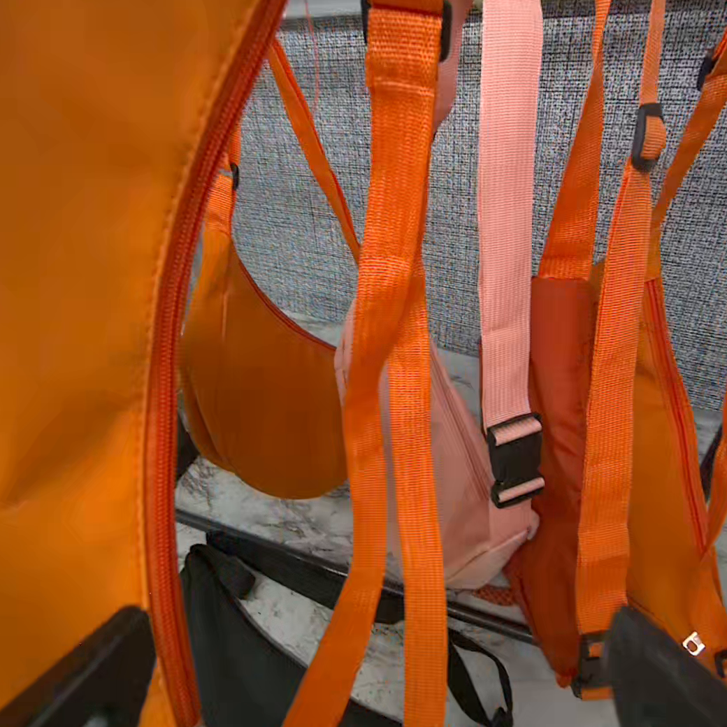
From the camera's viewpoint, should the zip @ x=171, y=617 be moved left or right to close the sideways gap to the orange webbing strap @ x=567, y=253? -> right
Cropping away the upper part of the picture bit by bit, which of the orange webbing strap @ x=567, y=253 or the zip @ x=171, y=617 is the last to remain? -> the zip
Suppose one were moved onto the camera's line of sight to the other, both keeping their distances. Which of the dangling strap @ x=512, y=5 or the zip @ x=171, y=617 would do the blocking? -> the zip
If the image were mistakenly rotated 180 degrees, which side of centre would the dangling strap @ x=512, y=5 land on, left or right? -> left
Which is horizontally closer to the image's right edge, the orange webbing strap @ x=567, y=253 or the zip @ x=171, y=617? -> the orange webbing strap
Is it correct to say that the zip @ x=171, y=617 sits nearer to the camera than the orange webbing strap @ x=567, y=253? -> yes
